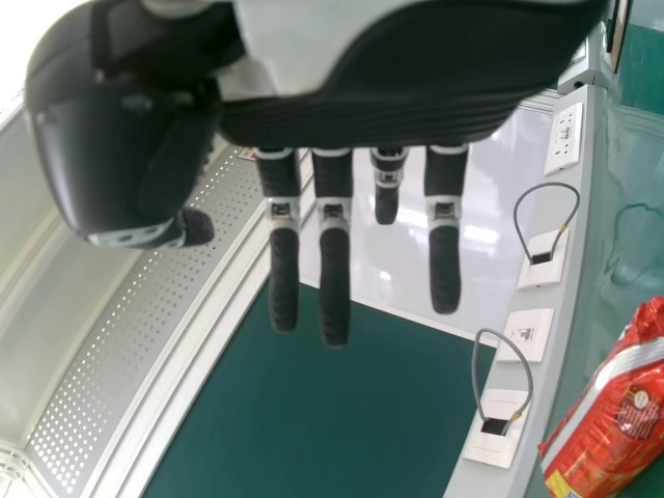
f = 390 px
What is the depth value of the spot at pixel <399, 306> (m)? 0.667
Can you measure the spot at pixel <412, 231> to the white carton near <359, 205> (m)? not in this picture
